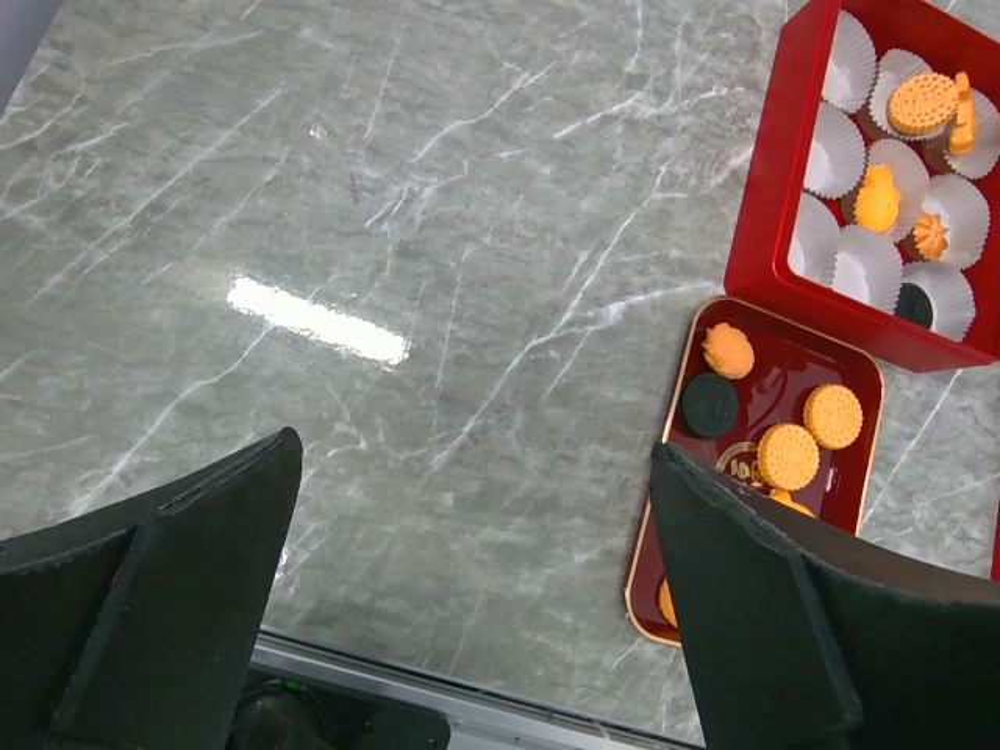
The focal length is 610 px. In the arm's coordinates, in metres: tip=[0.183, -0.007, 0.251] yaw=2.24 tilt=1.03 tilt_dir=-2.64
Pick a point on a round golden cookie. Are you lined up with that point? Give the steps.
Round golden cookie: at (835, 417)
Going straight down, the gripper lands at: (386, 455)
Offset right in the picture ≈ 0.324 m
Offset up in the picture ≈ 0.031 m
Picture right, in the arm's axes = (cos(yaw), sin(yaw)) = (cos(2.24), sin(2.24)) = (-0.620, 0.784)
Picture up, in the arm's axes = (-sin(yaw), cos(yaw)) = (-0.784, -0.620)
Move = offset right × picture right + offset up × picture up = 0.324 × (-0.620, 0.784) + 0.031 × (-0.784, -0.620) = (-0.225, 0.235) m
New position = tip + move = (0.183, -0.007) + (-0.225, 0.235) = (-0.042, 0.228) m
Distance to move = √((-0.225)² + 0.235²) = 0.325 m
Lined up (within 0.02 m)? 0.325 ≥ 0.02, so no
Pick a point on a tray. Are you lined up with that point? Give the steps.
Tray: at (800, 358)
Going straight down, the gripper lands at: (386, 455)
Offset right in the picture ≈ 0.305 m
Offset up in the picture ≈ 0.076 m
Picture right, in the arm's axes = (cos(yaw), sin(yaw)) = (cos(2.24), sin(2.24)) = (-0.620, 0.784)
Picture up, in the arm's axes = (-sin(yaw), cos(yaw)) = (-0.784, -0.620)
Move = offset right × picture right + offset up × picture up = 0.305 × (-0.620, 0.784) + 0.076 × (-0.784, -0.620) = (-0.249, 0.192) m
New position = tip + move = (0.183, -0.007) + (-0.249, 0.192) = (-0.066, 0.185) m
Distance to move = √((-0.249)² + 0.192²) = 0.314 m
Lined up (within 0.02 m)? 0.314 ≥ 0.02, so no
